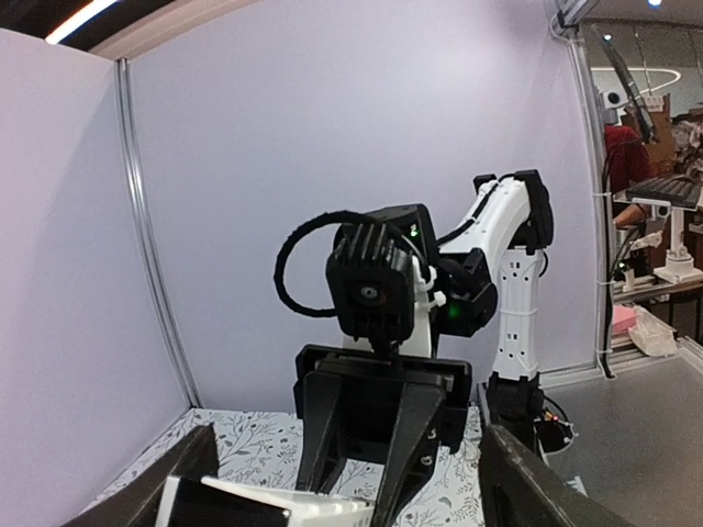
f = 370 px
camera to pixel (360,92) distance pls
Depth: 69.4 cm.
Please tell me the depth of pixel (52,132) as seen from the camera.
Its depth is about 57.4 cm.
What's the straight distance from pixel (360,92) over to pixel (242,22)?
The distance is about 33.0 cm.
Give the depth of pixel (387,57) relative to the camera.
66.9 cm, roughly.
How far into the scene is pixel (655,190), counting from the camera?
It's roughly 54.3 cm from the lens.
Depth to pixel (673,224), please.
Pixel (673,224) sits about 92.6 cm away.
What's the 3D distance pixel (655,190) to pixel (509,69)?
approx 37.2 cm
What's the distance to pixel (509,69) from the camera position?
Roughly 62.8 cm.
